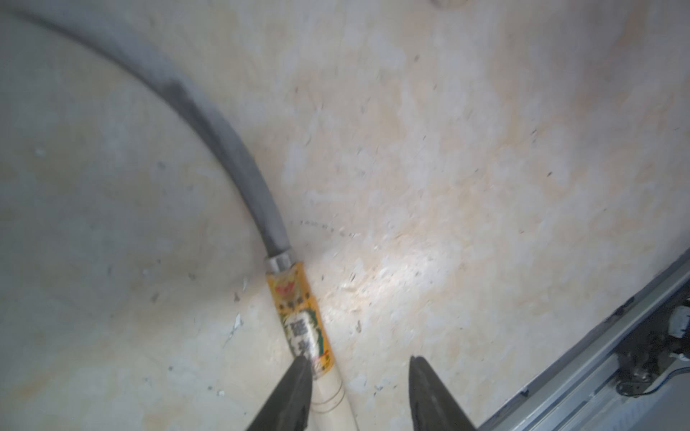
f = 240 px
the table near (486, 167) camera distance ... 0.180 meters.
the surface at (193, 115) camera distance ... 0.116 meters.
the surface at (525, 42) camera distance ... 0.175 meters.
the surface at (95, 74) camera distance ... 0.104 meters.
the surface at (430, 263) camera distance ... 0.176 meters.
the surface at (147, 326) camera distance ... 0.122 meters.
